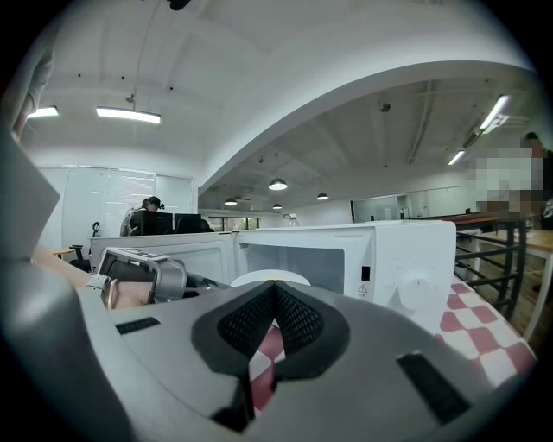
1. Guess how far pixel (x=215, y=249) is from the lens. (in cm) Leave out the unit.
31.7
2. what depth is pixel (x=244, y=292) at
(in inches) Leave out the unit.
3.2
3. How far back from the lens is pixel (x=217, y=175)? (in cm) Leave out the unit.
249.4
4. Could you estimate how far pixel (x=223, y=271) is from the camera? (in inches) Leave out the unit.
12.8
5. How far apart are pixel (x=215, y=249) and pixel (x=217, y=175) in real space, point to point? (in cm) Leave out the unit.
263.2
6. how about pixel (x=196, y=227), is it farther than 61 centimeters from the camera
yep
